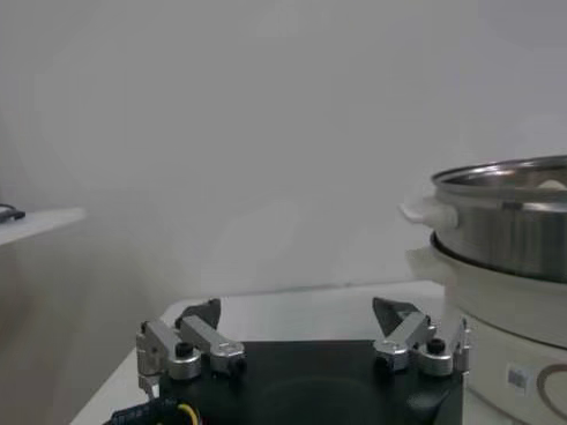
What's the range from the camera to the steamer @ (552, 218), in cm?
Looks like 27.9 cm.
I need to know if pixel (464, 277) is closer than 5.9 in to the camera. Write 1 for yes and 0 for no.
0
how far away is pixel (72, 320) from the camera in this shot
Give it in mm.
779 mm, roughly.
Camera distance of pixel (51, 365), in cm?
Roughly 79.9 cm from the viewpoint.
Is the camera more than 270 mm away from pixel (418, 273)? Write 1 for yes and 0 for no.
1
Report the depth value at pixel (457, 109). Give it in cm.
Close to 65.7 cm.
